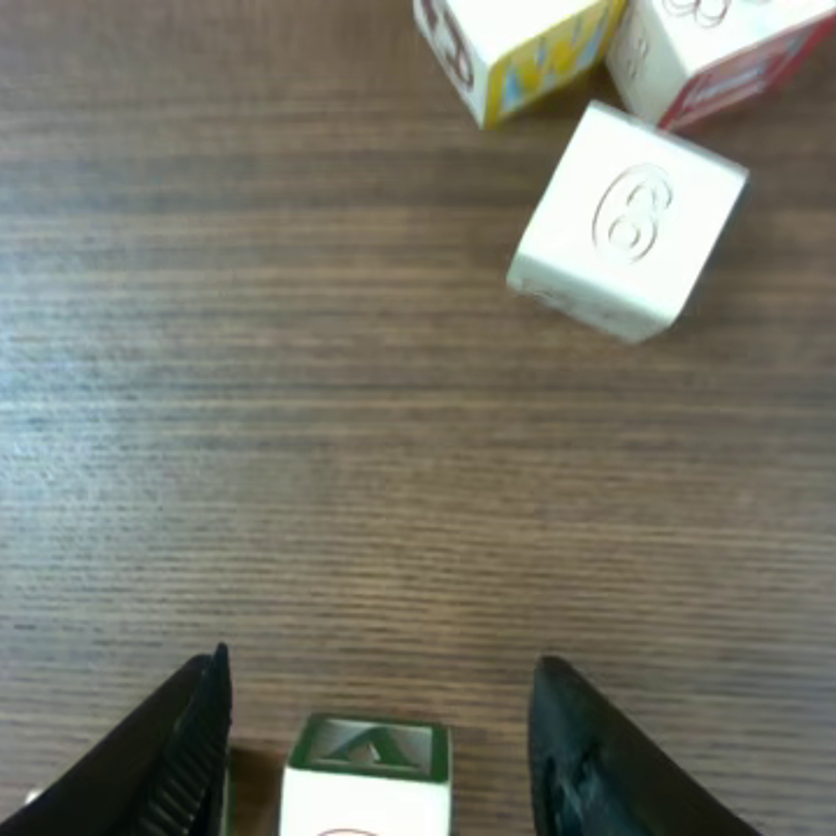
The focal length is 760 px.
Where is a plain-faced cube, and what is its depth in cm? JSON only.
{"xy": [642, 193], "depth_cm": 13.1}
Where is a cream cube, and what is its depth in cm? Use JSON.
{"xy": [702, 54], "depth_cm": 13.2}
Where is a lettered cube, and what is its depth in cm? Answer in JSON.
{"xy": [512, 45], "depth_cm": 13.7}
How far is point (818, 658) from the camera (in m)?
0.154
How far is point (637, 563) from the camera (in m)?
0.158
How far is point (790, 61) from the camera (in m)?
0.145
